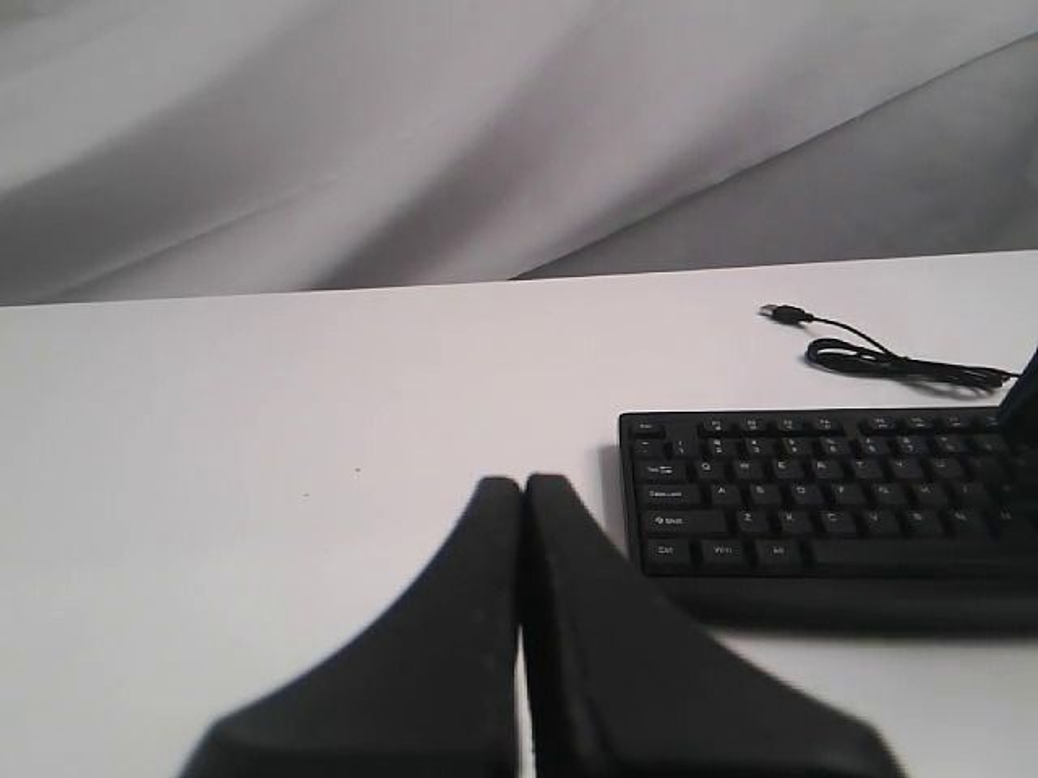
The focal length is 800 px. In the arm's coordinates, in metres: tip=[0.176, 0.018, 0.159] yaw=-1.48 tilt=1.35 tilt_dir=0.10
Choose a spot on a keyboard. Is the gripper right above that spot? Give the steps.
Keyboard: pixel (811, 495)
Spot straight below the gripper: below the picture
Offset right in the picture ≈ 0.126 m
Offset up in the picture ≈ 0.188 m
Picture right, in the arm's axes = (cos(yaw), sin(yaw)) = (cos(-1.48), sin(-1.48)) = (0.091, -0.996)
Picture up, in the arm's axes = (-sin(yaw), cos(yaw)) = (0.996, 0.091)
Move = offset right · picture right + offset up · picture up = 0.126 · (0.091, -0.996) + 0.188 · (0.996, 0.091) = (0.199, -0.108) m
Target = tip + move = (0.176, 0.018) + (0.199, -0.108) = (0.375, -0.090) m
Distance to move = √(0.199² + (-0.108)²) = 0.226 m
Lined up (within 0.02 m)? 0.226 ≥ 0.02, so no
